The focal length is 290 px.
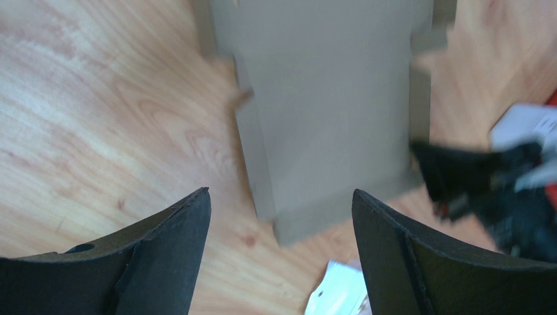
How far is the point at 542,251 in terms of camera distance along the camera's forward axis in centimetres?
21.8

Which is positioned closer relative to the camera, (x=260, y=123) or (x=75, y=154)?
(x=75, y=154)

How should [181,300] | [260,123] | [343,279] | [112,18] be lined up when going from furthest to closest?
1. [343,279]
2. [260,123]
3. [112,18]
4. [181,300]

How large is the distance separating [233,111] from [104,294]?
20.8 centimetres

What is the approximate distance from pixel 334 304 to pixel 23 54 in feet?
1.403

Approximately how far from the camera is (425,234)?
0.089 m

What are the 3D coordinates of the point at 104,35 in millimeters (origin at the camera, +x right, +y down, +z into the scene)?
(-120, -84, 198)

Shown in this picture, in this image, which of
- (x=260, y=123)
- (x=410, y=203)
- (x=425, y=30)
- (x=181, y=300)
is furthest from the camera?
(x=410, y=203)

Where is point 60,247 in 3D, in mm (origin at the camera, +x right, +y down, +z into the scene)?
(-170, 71, 222)

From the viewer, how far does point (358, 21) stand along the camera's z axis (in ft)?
0.938

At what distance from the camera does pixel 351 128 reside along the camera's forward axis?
322mm

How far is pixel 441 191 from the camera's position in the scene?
289mm

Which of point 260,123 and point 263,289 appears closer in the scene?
point 260,123

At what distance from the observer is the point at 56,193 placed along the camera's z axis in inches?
8.30

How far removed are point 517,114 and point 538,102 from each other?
12.6 cm

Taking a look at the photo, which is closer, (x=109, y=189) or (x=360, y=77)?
(x=109, y=189)

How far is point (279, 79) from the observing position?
0.874 feet

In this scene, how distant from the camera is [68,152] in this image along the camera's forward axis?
0.208 m

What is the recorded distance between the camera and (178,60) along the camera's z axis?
22.4 centimetres

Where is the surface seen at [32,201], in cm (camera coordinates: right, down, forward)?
(-17.7, 3.1, 20.6)

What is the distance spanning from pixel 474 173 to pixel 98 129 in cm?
31.6

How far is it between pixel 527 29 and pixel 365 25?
33.9 cm

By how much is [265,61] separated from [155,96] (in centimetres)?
9.8
